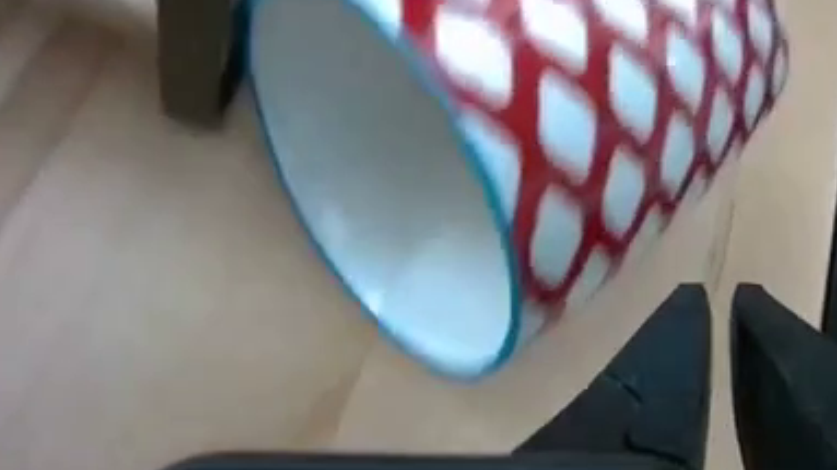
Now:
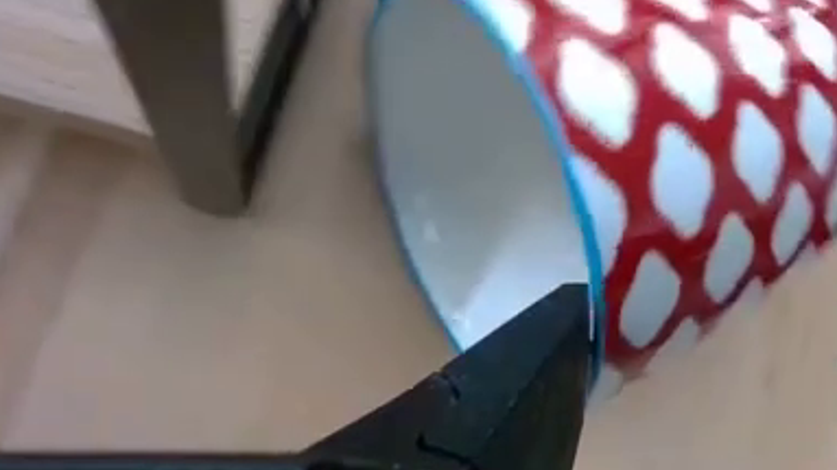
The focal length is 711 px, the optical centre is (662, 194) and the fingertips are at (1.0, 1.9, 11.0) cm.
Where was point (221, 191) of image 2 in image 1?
[201, 101]
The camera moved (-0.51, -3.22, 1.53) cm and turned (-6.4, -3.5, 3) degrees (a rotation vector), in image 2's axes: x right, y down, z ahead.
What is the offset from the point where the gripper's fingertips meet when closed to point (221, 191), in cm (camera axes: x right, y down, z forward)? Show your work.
In image 1: (201, 101)
Lens distortion: small
With the camera's turn undone = (201, 101) rotated by (6.4, 3.5, -3) degrees = (246, 47)
Shift in y = 47 − 191 = -144 px
Pixels from centre = 47 − 194 = -147 px
Depth = (focal length × move down − pixels from centre × move ahead) ÷ shift = (711 × (-3.22) − (-147) × 1.53) ÷ (-144) = (-2289.42 − (-224.91)) ÷ (-144) = -2064.51 ÷ (-144) = 14.3 cm
Right of the camera = (x − centre x) × depth ÷ focal length = (221 − 662) × 14.3 ÷ 711 = -8.9 cm
Down from the camera = (y − centre y) × depth ÷ focal length = (191 − 194) × 14.3 ÷ 711 = -0.1 cm
From the fingertips = (right, down, depth) − fingertips = (-8.9, -0.1, 14.3) − (1.0, 1.9, 11.0) = (-9.9, -2.0, 3.3) cm
Would closing now pinch that exact spot? no
